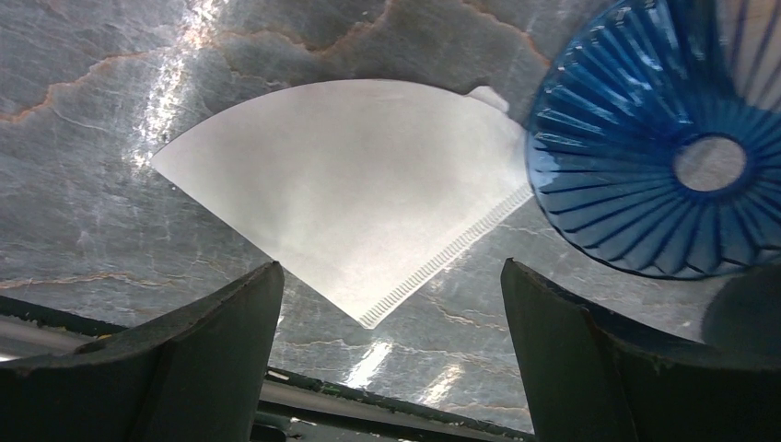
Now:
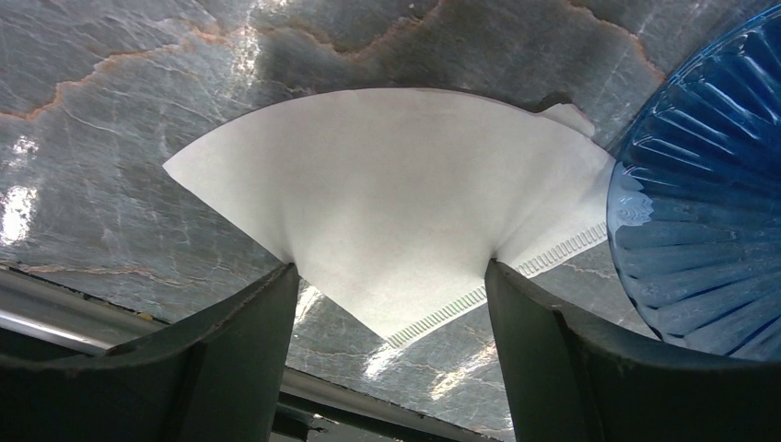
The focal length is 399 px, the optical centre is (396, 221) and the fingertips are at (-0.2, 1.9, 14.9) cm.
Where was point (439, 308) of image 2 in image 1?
[403, 280]
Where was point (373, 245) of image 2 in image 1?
[343, 223]
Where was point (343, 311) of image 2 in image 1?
[317, 295]
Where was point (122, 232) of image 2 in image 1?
[99, 233]
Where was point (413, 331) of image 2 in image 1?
[381, 307]
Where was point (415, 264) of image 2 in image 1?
[380, 239]
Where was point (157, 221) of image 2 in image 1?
[137, 218]
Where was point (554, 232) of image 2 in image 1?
[490, 197]
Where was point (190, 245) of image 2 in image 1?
[170, 240]
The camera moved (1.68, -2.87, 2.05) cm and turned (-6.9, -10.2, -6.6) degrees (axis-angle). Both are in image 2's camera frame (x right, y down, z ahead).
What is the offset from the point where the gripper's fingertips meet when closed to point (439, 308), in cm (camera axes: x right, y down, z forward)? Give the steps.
Match in image 1: (403, 280)
Lens distortion: small
With the camera's turn undone = (403, 280) rotated by (6.9, 10.2, 6.6) degrees = (470, 237)
Parallax in y = 237 - 308 = -71 px
Pixels from centre = 237 - 221 = 16 px
Depth = (focal length * move down - pixels from centre * move ahead) / parallax = (399 * (-2.87) - 16 * 2.05) / (-71) = (-1145.13 - 32.8) / (-71) = -1177.93 / (-71) = 16.6 cm
Right of the camera = (x - centre x) * depth / focal length = (439 - 396) * 16.6 / 399 = 1.8 cm
Down from the camera = (y - centre y) * depth / focal length = (308 - 221) * 16.6 / 399 = 3.6 cm
Offset = (right, down, depth) - fingertips = (1.8, 3.6, 16.6) - (-0.2, 1.9, 14.9) = (2.0, 1.7, 1.7) cm
Between the fingers? no
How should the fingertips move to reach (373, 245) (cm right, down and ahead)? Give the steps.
Match in image 1: (343, 223)
Lens distortion: small
With the camera's turn undone = (343, 223) rotated by (6.9, 10.2, 6.6) degrees = (417, 173)
Parallax in y = 173 - 245 = -72 px
Pixels from centre = 173 - 221 = -48 px
Depth = (focal length * move down - pixels from centre * move ahead) / parallax = (399 * (-2.87) - (-48) * 2.05) / (-72) = (-1145.13 - (-98.4)) / (-72) = -1046.73 / (-72) = 14.5 cm
Right of the camera = (x - centre x) * depth / focal length = (373 - 396) * 14.5 / 399 = -0.8 cm
Down from the camera = (y - centre y) * depth / focal length = (245 - 221) * 14.5 / 399 = 0.9 cm
Offset = (right, down, depth) - fingertips = (-0.8, 0.9, 14.5) - (-0.2, 1.9, 14.9) = (-0.6, -1.0, -0.4) cm
Between the fingers? maybe
